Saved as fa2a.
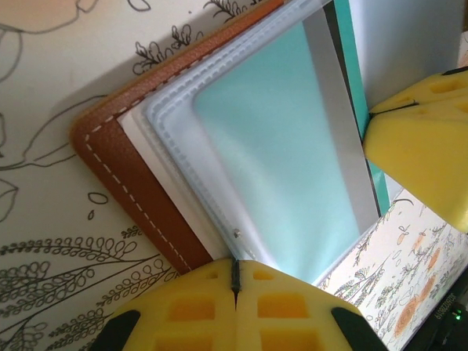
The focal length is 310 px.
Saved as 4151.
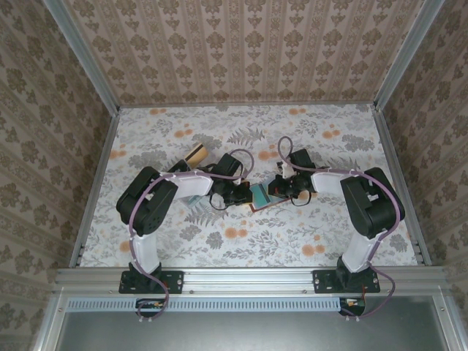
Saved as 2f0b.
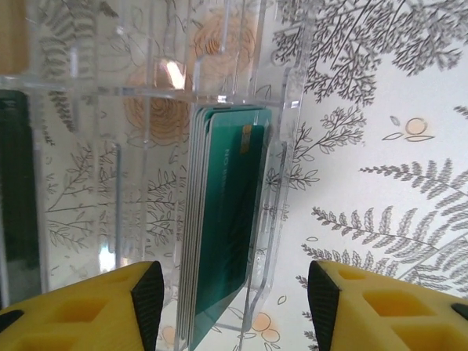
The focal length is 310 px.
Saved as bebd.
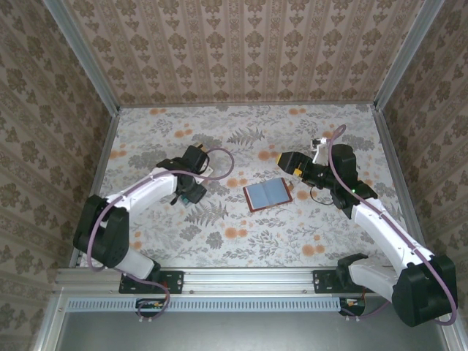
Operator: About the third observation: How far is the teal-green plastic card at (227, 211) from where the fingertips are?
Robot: Approximately 2.8cm
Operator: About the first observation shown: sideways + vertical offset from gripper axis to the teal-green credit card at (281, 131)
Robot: 1.2cm right, 4.3cm up
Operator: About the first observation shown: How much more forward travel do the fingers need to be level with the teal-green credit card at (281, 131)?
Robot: Approximately 0.9cm
